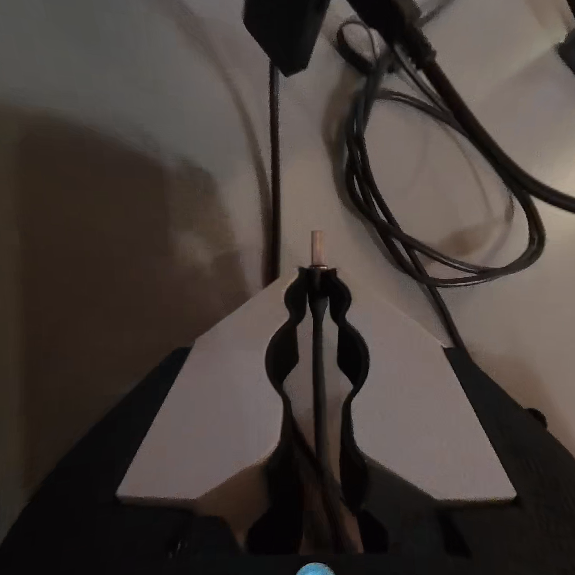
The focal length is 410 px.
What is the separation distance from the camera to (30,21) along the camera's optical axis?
0.580 feet

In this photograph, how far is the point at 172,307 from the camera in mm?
160

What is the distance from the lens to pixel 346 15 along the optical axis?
0.27 m

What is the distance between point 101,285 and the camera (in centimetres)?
15.2

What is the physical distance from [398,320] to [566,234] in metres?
0.29

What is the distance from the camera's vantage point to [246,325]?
0.10m

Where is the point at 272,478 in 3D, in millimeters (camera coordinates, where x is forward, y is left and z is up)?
(70, 2, -34)

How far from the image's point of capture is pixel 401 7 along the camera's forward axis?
0.395 ft

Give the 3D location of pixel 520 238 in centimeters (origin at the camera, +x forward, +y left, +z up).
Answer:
(27.8, -16.7, 3.4)

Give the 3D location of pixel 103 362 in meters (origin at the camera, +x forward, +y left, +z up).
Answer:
(0.143, 0.062, -0.026)

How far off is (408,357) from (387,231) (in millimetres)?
128

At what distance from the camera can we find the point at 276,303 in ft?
0.37

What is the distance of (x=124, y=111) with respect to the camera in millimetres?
181

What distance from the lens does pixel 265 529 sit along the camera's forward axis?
0.14 meters
